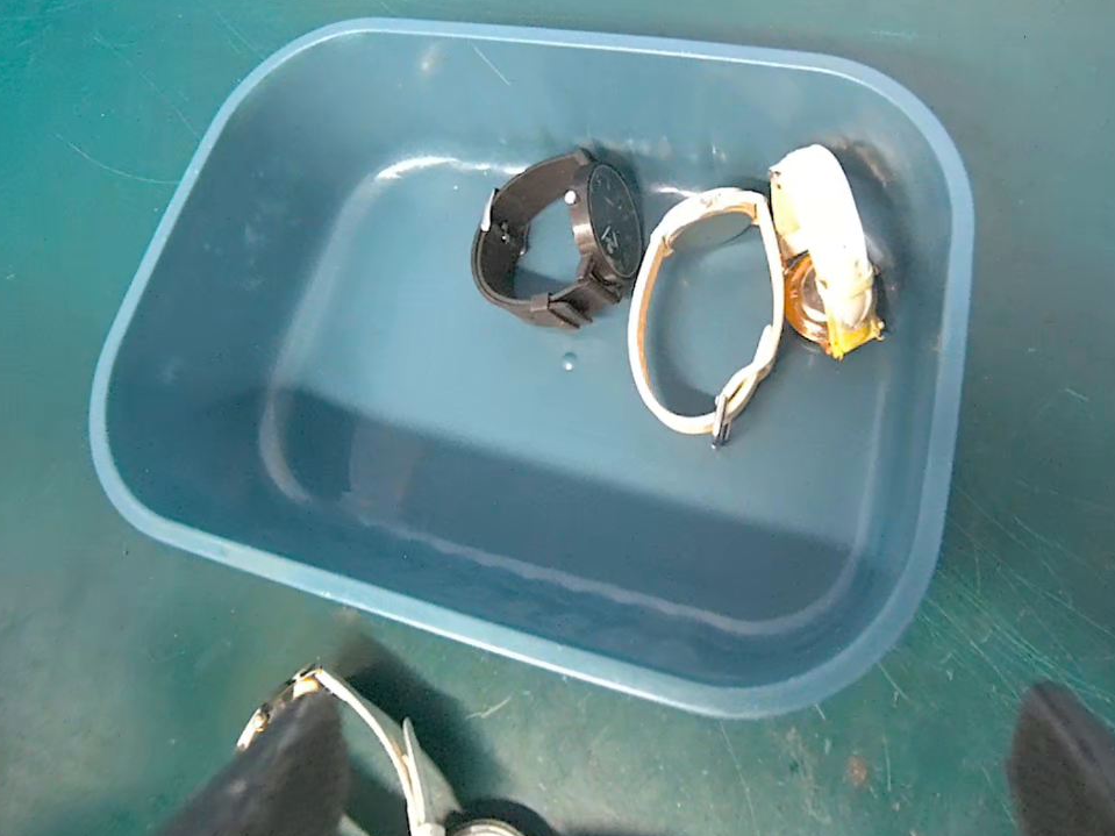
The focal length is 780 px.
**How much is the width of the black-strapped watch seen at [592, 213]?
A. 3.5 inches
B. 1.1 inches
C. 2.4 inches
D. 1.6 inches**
C. 2.4 inches

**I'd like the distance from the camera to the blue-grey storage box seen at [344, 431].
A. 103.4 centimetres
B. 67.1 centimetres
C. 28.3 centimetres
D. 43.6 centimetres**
C. 28.3 centimetres

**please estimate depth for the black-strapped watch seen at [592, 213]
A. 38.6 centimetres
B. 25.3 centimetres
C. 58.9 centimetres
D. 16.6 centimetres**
B. 25.3 centimetres

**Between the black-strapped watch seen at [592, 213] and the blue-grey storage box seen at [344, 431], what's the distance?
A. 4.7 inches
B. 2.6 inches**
A. 4.7 inches

